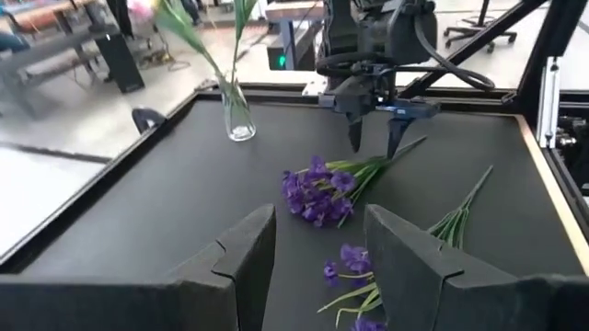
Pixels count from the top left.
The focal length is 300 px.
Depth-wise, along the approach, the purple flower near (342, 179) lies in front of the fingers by 0.280 m.
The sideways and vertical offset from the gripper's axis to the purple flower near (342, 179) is 0.052 m right and 0.097 m down.
